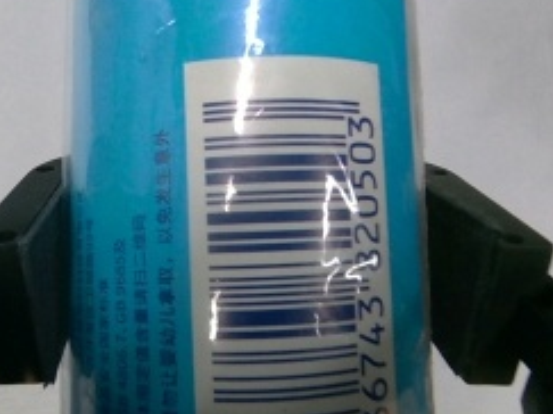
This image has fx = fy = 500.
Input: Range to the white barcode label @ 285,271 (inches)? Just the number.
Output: 2.7
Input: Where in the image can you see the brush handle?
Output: Not in this picture.
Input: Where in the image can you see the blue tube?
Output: 246,203
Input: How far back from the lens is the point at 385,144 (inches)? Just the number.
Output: 3.0
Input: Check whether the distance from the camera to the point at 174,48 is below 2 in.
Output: No.
